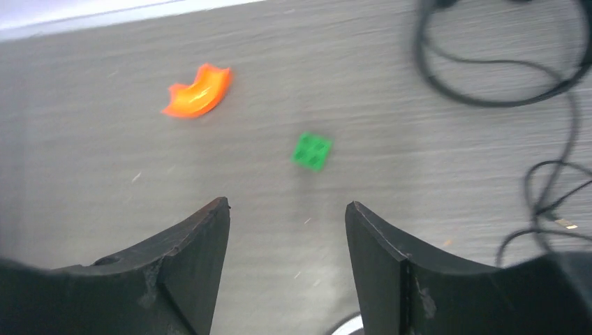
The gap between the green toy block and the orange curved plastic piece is 4.1 in.
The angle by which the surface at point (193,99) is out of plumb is 82°.
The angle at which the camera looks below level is 77°.
